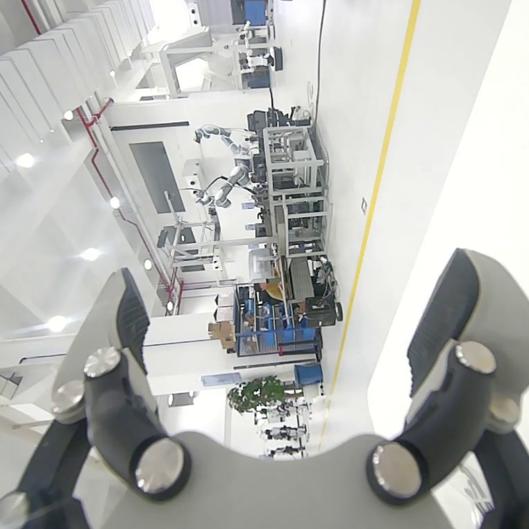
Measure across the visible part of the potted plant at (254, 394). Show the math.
Physical span: about 116.7 cm
Edge pixels: (228, 403), (284, 384)
Span in the image = sqrt((284 - 228)^2 + (403 - 384)^2) = 59 px
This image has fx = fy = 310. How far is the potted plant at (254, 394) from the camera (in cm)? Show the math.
Depth = focal length * physical span / span in the image = 310 * 116.7 / 59 = 613.2 cm
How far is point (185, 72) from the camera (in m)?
6.563
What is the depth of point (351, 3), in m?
2.640
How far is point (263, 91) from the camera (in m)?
6.520
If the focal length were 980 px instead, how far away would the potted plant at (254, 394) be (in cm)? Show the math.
Depth = focal length * physical span / span in the image = 980 * 116.7 / 59 = 1938.4 cm
